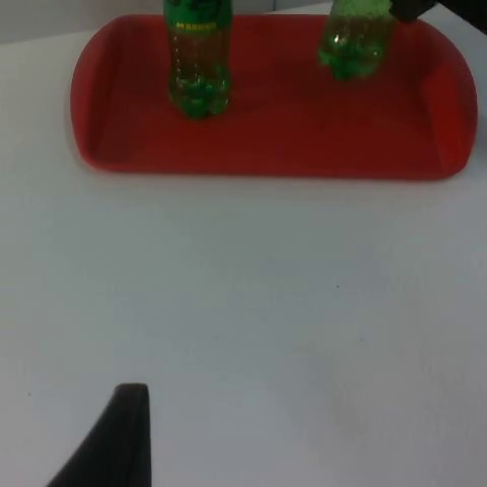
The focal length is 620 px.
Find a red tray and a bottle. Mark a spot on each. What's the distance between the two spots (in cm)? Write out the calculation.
Red tray: pixel (402, 124), depth ≈ 60.1 cm
Bottle: pixel (199, 24), depth ≈ 53.7 cm
Offset across the image ≈ 21.1 cm
Depth offset = 60.1 − 53.7 = 6.4 cm
Straight-line distance = √(offset across the image² + depth offset²) = √(21.1² + 6.4²) = 22.0 cm
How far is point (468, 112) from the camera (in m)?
0.58
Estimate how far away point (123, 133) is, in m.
0.61
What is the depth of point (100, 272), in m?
0.51
